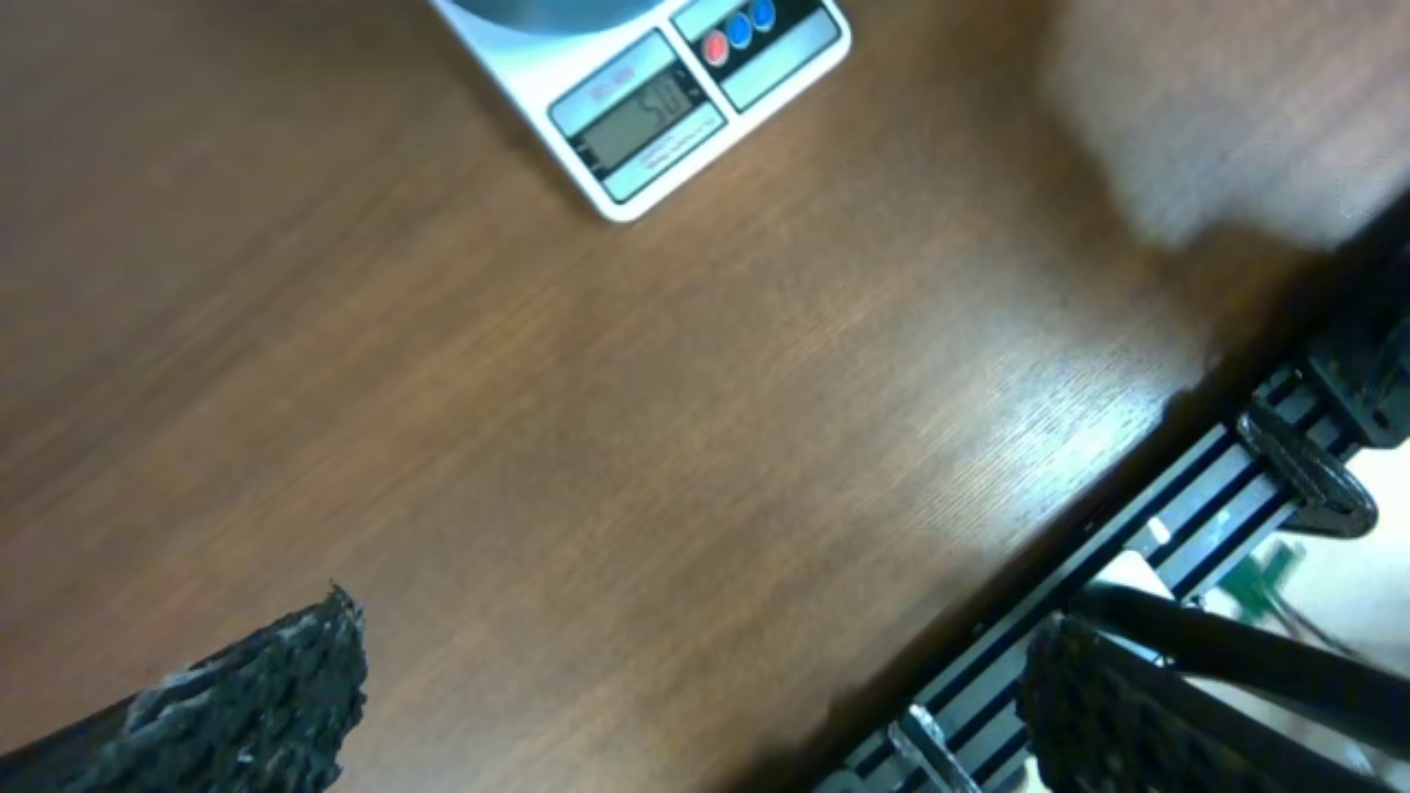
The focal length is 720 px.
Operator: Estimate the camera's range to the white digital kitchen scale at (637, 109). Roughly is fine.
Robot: 332 mm
